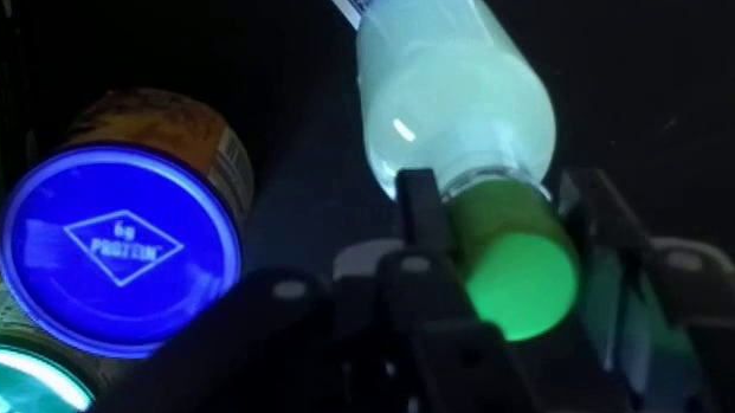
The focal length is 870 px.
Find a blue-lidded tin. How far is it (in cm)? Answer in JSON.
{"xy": [129, 208], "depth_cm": 30.6}
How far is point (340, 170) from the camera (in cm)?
36.7
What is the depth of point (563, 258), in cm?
14.9
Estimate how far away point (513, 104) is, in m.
0.199
